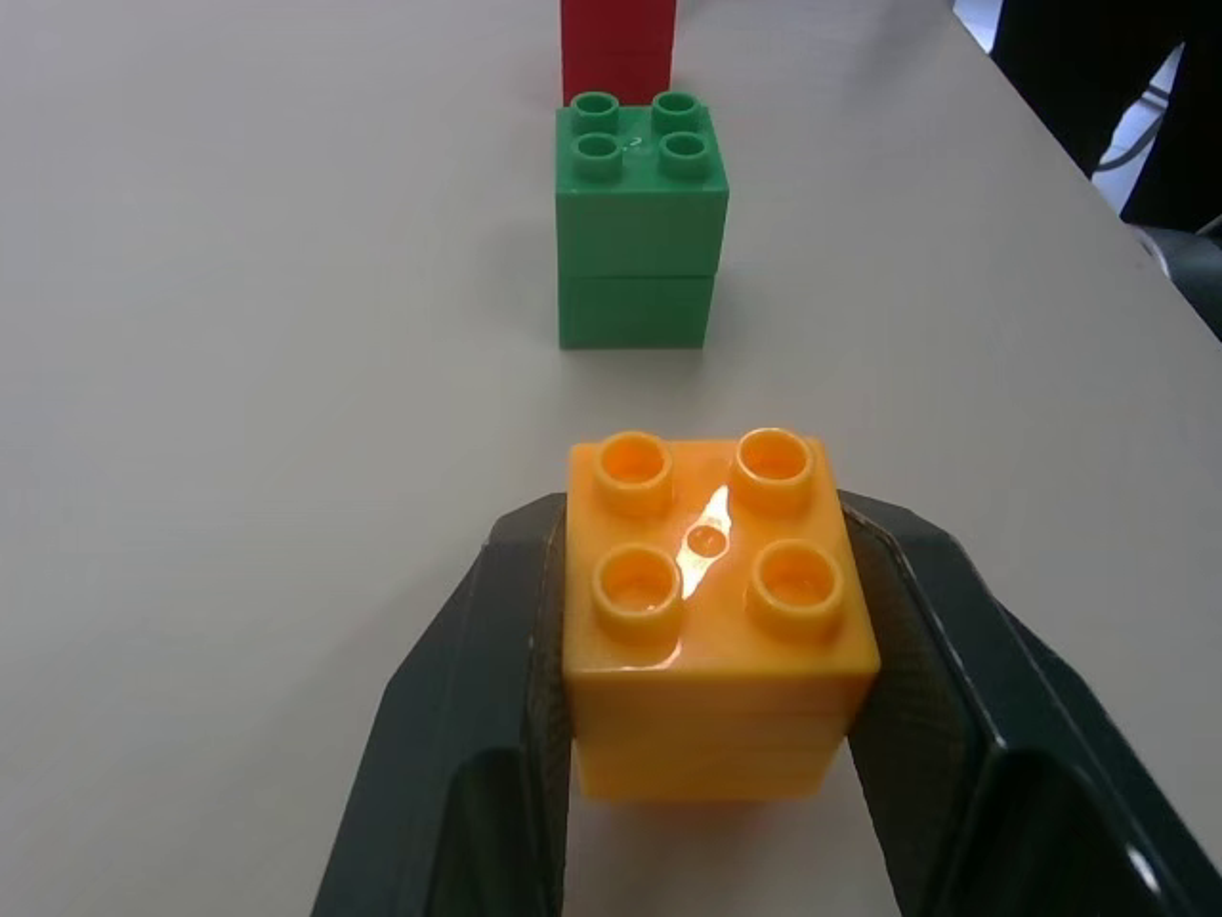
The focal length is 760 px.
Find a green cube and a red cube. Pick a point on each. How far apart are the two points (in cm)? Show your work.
Green cube: pixel (638, 220), depth ≈ 14.0 cm
Red cube: pixel (619, 42), depth ≈ 20.4 cm
Offset in the image plane ≈ 7.0 cm
Depth offset = 20.4 − 14.0 = 6.4 cm
Distance = √(offset in the image plane² + depth offset²) = √(7.0² + 6.4²) = 9.5 cm
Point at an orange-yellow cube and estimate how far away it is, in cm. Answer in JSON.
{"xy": [711, 612], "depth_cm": 7.6}
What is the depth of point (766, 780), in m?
0.088
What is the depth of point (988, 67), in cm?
25.4
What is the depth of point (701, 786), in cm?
8.9
